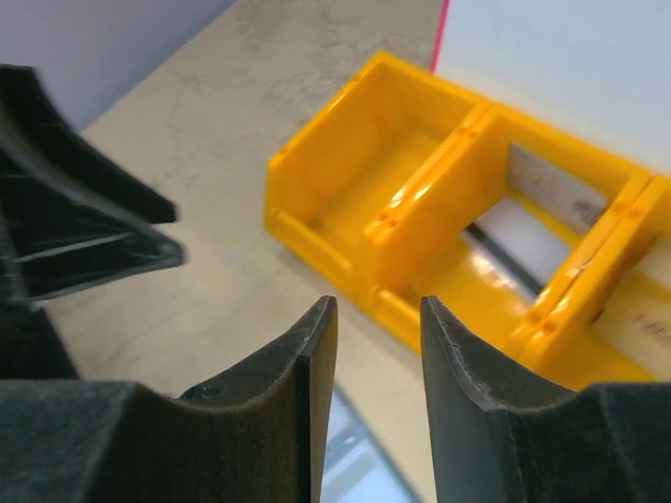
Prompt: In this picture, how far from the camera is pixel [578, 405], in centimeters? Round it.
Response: 3 centimeters

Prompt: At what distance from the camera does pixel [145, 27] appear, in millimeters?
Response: 641 millimeters

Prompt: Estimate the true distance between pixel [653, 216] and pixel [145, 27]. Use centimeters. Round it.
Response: 65 centimeters

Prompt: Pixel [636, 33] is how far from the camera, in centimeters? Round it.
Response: 29 centimeters

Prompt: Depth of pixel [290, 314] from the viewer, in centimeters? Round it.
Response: 40 centimeters

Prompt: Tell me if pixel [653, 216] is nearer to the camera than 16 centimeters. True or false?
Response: False

